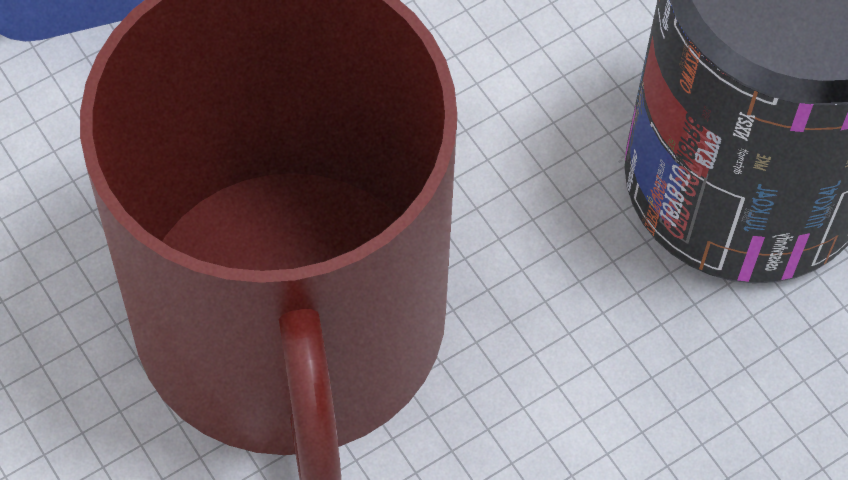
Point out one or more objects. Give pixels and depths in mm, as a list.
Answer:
- mug (277, 187): 598 mm

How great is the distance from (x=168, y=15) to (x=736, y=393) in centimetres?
19.6

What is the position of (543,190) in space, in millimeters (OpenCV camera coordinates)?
(36, -15, 604)

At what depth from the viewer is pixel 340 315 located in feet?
1.606

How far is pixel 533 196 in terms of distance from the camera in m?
0.603

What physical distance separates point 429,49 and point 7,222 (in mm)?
166

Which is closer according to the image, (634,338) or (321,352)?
(321,352)

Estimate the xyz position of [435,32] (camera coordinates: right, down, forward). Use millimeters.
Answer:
(4, -65, 628)

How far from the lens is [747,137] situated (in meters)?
0.517

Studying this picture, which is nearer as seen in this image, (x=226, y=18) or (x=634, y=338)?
(x=226, y=18)

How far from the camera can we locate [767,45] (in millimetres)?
498

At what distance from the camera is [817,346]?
582mm

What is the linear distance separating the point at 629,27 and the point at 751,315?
10.4 cm

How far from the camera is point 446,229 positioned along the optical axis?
1.686 ft

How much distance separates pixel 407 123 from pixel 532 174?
7.6cm

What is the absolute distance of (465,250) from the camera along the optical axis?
59.4 cm

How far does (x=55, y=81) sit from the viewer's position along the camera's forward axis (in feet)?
2.029

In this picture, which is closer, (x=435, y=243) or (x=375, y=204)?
(x=435, y=243)
